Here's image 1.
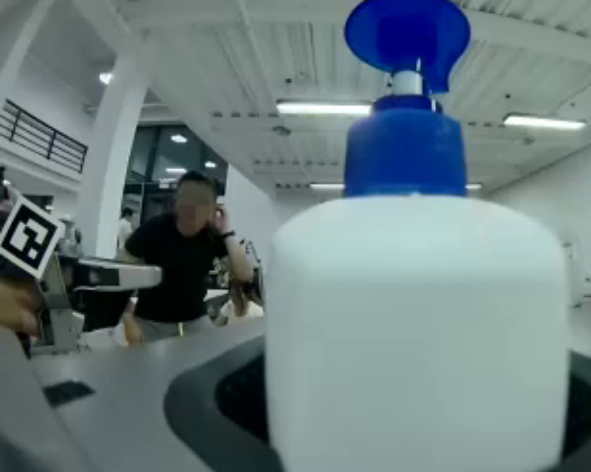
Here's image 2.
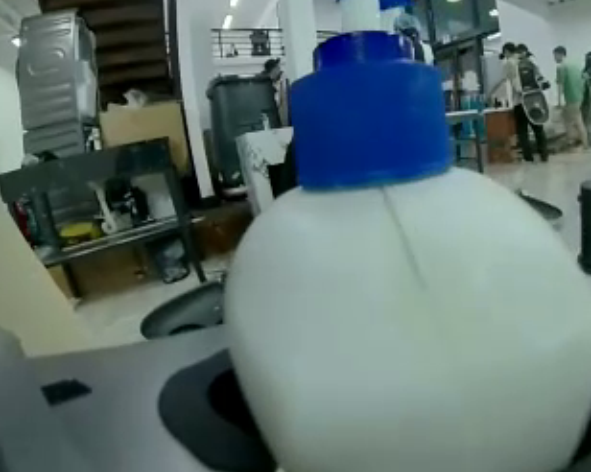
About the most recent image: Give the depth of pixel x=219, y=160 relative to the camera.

Roughly 241 cm from the viewpoint.

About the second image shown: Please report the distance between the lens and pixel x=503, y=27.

About 416 cm from the camera.

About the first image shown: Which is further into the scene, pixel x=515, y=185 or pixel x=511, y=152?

The more distant is pixel x=515, y=185.

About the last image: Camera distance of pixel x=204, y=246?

The camera is 222 cm from pixel x=204, y=246.

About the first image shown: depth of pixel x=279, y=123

Pixel x=279, y=123 sits about 363 cm away.

